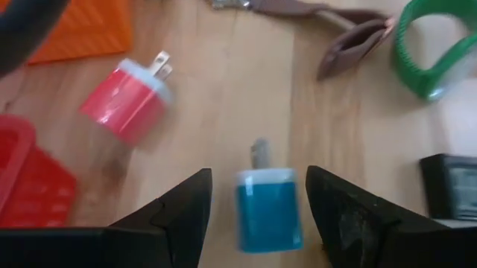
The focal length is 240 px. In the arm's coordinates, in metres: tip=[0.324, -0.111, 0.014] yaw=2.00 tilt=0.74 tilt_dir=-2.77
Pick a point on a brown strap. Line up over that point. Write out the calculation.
Brown strap: pixel (361, 39)
Spot straight below the gripper: (262, 178)
Error right in the picture ≈ 0.065 m
Error up in the picture ≈ 0.086 m
Picture right, in the arm's axes = (cos(yaw), sin(yaw)) = (cos(2.00), sin(2.00)) = (-0.416, 0.909)
Picture up, in the arm's axes = (-sin(yaw), cos(yaw)) = (-0.909, -0.416)
Move = error right × picture right + error up × picture up = 0.065 × (-0.416, 0.909) + 0.086 × (-0.909, -0.416) = (-0.105, 0.023) m
Goal = tip + move = (0.324, -0.111) + (-0.105, 0.023) = (0.219, -0.088) m
Distance to move = √((-0.105)² + 0.023²) = 0.107 m
Already lined up (within 0.02 m)? 0.107 ≥ 0.02, so no
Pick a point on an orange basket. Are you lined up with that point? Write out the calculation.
Orange basket: pixel (92, 33)
Spot straight below the gripper: (262, 178)
Error right in the picture ≈ -0.091 m
Error up in the picture ≈ 0.078 m
Picture right, in the arm's axes = (cos(yaw), sin(yaw)) = (cos(2.00), sin(2.00)) = (-0.416, 0.909)
Picture up, in the arm's axes = (-sin(yaw), cos(yaw)) = (-0.909, -0.416)
Move = error right × picture right + error up × picture up = -0.091 × (-0.416, 0.909) + 0.078 × (-0.909, -0.416) = (-0.033, -0.115) m
Goal = tip + move = (0.324, -0.111) + (-0.033, -0.115) = (0.291, -0.226) m
Distance to move = √((-0.033)² + (-0.115)²) = 0.120 m
Lined up (within 0.02 m)? 0.120 ≥ 0.02, so no
